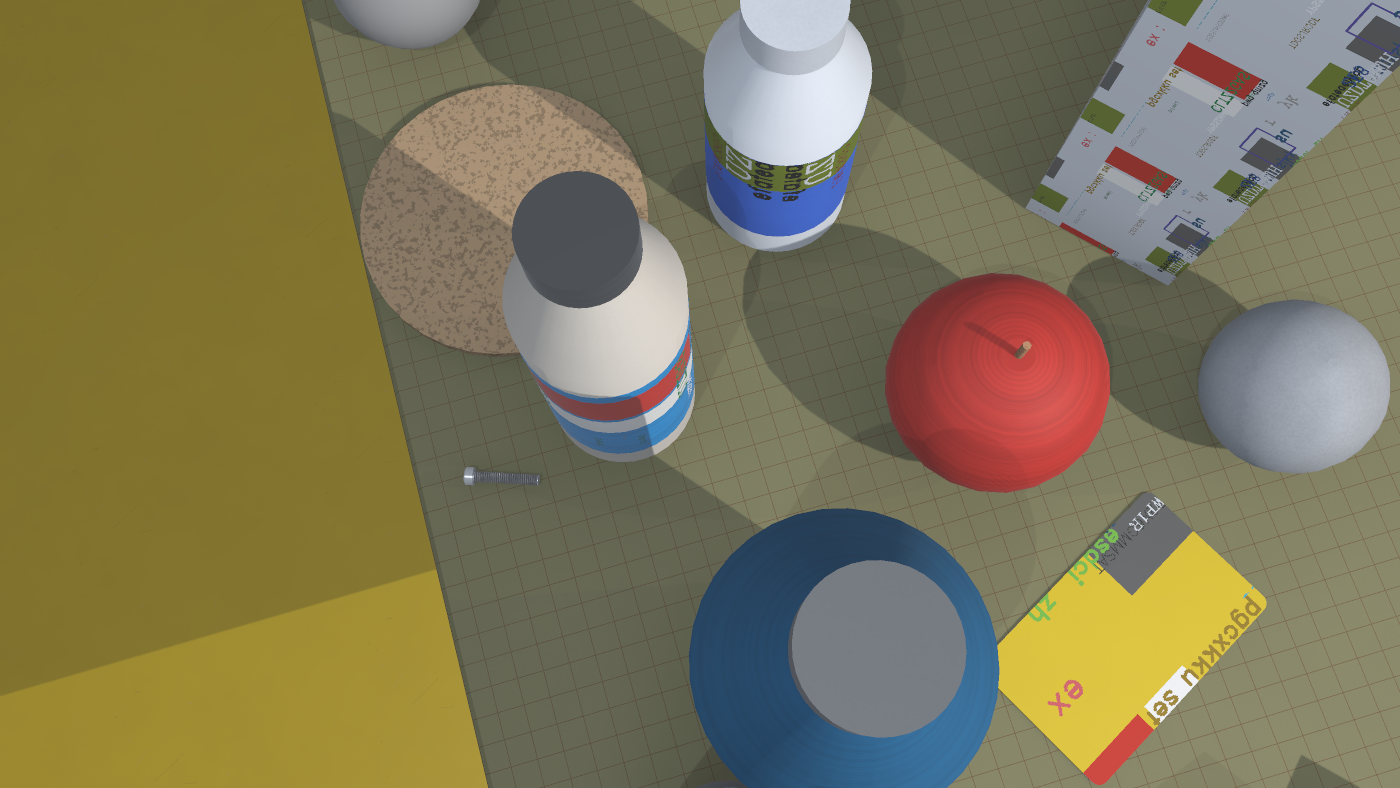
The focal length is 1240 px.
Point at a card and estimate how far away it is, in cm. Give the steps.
Pixel: (1124, 637)
Endpoints: (1038, 728), (1207, 545)
Span in pixels = √((1207 − 1038)² + (728 − 545)²) = 249 px
Real span ≈ 8.5 cm
Distance from the camera = focal length × real span / span in pixels = 1240 × 8.5 / 249 = 42.3 cm
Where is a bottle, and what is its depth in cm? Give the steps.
Pixel: (783, 119)
Endpoints: (705, 126), (860, 126)
Span in pixels = 860 − 705 = 155 px
Real span ≈ 4.8 cm
Distance from the camera = focal length × real span / span in pixels = 1240 × 4.8 / 155 = 38.4 cm
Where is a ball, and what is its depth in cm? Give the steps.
Pixel: (1294, 386)
Endpoints: (1294, 299), (1294, 472)
Span in pixels = 472 − 299 = 173 px
Real span ≈ 5.5 cm
Distance from the camera = focal length × real span / span in pixels = 1240 × 5.5 / 173 = 39.4 cm
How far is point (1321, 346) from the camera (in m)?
0.382
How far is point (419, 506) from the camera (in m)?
1.103
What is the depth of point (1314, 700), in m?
0.410
